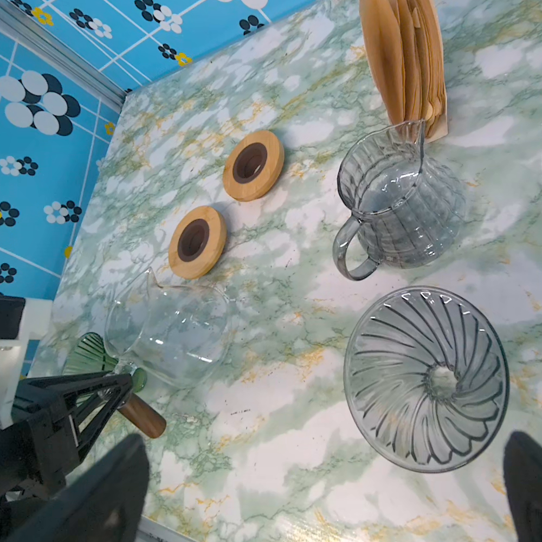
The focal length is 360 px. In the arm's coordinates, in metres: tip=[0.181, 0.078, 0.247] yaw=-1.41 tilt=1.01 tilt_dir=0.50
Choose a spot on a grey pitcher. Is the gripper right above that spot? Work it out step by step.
Grey pitcher: at (423, 187)
Where the gripper would land: (466, 437)
Error right in the image ~ 0.009 m (measured parallel to the ground, though from here the point appears left of the landing spot)
Error up in the image ~ 0.165 m
Image right, in the arm's axes = (cos(yaw), sin(yaw)) = (cos(-1.41), sin(-1.41)) = (0.160, -0.987)
Image up, in the arm's axes = (-sin(yaw), cos(yaw)) = (0.987, 0.160)
Move = error right * image right + error up * image up = 0.009 * (0.160, -0.987) + 0.165 * (0.987, 0.160) = (0.164, 0.018) m
New position = tip + move = (0.181, 0.078) + (0.164, 0.018) = (0.345, 0.096) m
Distance to move = sqrt(0.164**2 + 0.018**2) = 0.165 m
Lined up (within 0.02 m)? 0.165 >= 0.02, so no
